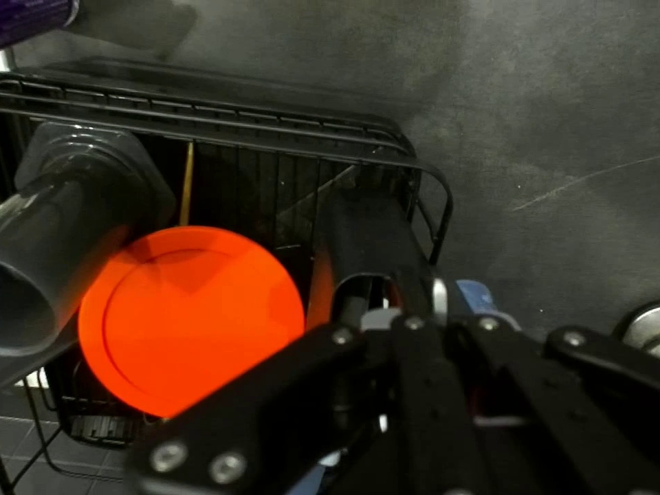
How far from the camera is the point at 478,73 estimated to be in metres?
0.336

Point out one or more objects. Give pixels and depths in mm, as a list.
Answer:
- orange-red dish (187, 317): 376 mm
- grey cup (29, 254): 247 mm

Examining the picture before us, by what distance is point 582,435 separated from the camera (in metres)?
0.082

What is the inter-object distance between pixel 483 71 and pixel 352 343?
0.277 metres

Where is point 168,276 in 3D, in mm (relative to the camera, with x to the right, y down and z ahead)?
(-116, 21, 363)

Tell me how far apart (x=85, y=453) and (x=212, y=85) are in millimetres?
414

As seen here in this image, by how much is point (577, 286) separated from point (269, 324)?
0.849ft

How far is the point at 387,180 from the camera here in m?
0.320

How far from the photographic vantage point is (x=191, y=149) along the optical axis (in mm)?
346

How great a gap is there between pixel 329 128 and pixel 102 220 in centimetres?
15.0

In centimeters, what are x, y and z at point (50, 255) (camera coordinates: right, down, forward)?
(-14.2, 0.4, 25.7)

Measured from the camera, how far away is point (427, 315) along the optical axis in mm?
133

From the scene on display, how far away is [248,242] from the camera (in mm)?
355

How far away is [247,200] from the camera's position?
1.250ft

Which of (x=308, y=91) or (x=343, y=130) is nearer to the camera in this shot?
(x=343, y=130)

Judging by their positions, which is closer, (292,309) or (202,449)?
(202,449)

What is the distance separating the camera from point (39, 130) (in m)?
0.322

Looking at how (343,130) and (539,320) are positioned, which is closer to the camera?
(343,130)
